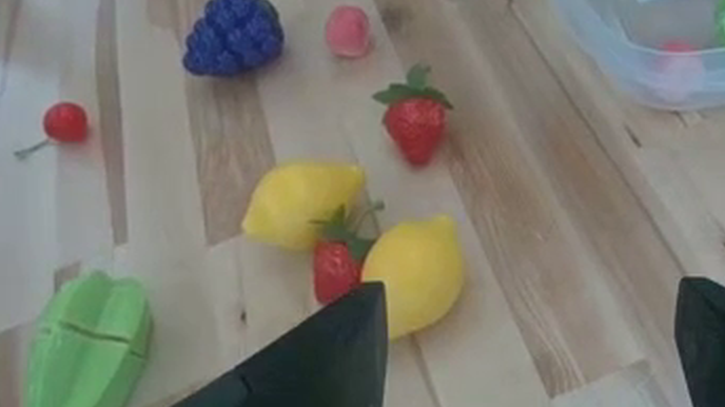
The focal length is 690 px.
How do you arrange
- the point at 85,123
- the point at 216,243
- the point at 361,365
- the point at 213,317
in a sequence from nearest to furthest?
1. the point at 361,365
2. the point at 213,317
3. the point at 216,243
4. the point at 85,123

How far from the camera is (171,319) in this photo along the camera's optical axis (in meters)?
0.364

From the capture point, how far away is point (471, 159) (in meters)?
0.360

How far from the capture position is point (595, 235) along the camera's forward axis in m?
0.312

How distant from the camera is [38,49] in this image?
21.20 inches

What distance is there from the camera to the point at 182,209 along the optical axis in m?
0.404

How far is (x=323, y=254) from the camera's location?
12.66 inches

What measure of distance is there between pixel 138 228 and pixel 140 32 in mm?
175

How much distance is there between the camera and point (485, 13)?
418 millimetres

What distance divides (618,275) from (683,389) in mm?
57

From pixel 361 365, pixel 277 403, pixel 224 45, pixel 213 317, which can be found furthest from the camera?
pixel 224 45

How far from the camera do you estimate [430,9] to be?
0.434 meters

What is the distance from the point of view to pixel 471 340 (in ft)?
0.999

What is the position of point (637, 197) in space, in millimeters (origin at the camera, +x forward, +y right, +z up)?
(316, 133, 3)

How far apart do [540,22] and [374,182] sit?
142mm

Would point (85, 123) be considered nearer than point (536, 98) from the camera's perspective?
No

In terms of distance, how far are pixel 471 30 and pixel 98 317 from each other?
10.05 inches

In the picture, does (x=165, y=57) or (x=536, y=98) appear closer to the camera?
(x=536, y=98)

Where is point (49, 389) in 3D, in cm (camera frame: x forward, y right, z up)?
(32.5, -13.5, -8.1)

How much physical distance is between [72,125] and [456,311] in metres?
0.278

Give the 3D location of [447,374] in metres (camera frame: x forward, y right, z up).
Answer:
(0.300, 0.038, -0.075)

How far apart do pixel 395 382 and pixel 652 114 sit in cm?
18.7

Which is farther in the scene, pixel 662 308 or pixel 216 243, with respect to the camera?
pixel 216 243
